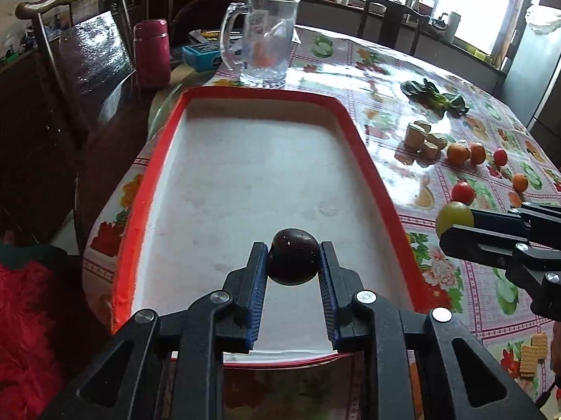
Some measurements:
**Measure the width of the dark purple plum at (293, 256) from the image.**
2.3 cm.

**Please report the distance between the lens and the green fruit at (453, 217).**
12.3 cm.

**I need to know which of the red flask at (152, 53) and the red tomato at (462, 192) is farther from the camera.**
The red flask.

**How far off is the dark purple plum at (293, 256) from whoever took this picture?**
11.0 cm.

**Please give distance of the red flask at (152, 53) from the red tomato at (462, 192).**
52.8 cm.

